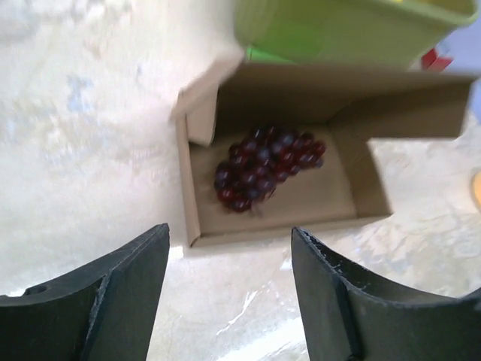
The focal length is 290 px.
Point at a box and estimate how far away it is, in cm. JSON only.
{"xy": [349, 105], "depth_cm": 42.1}
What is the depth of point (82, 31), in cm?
42.2
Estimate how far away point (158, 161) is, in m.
0.381
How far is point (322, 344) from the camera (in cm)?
9.0
